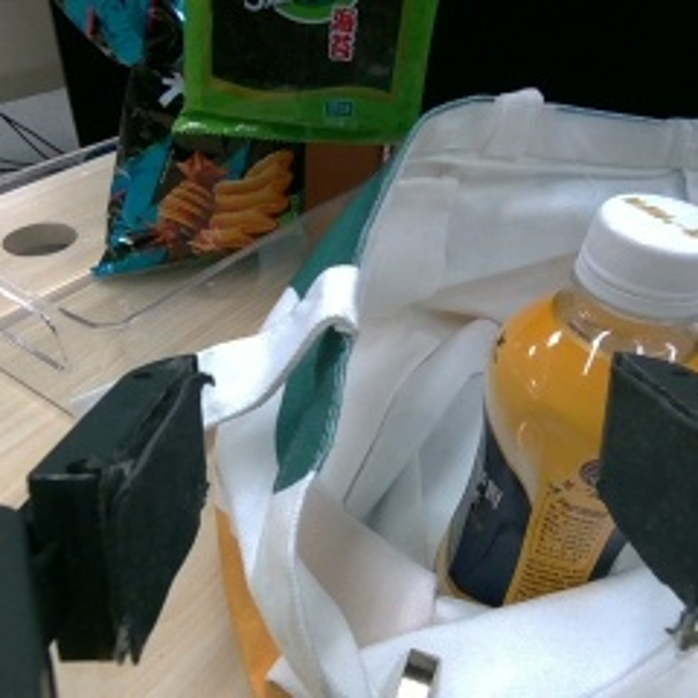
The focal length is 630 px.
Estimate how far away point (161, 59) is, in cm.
32.1
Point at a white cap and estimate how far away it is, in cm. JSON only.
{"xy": [655, 242], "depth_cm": 13.3}
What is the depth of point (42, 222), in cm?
46.3
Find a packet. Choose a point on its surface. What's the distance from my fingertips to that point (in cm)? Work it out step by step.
Where the fingertips would meet: pixel (408, 391), depth: about 11.4 cm
Packet: pixel (306, 68), depth: about 30.0 cm
Forward = object depth - fingertip depth = 30.0 - 11.4 = 18.6 cm
Right of the fingertips: about -3.3 cm
Down from the fingertips: about -14.1 cm
Total distance = sqrt(forward^2 + right^2 + down^2) = sqrt(18.6^2 + (-3.3)^2 + (-14.1)^2) = 23.6 cm
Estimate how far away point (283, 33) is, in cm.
29.0
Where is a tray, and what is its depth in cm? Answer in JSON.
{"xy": [65, 327], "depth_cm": 25.4}
